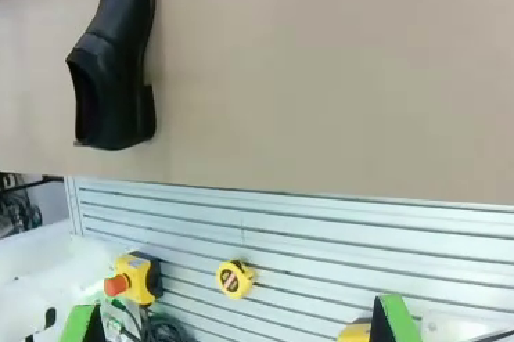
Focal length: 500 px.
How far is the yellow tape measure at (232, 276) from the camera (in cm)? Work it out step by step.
Actual span ≈ 6.1 cm
Opposite edges: (219, 266), (248, 290)
Span in the image = sqrt((248 - 219)^2 + (290 - 266)^2) = 38 px
Depth = focal length * actual span / span in the image = 500 * 6.1 / 38 = 80.3 cm
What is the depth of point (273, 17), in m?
0.48
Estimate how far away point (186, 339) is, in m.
0.92
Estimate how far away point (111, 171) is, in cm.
72.1
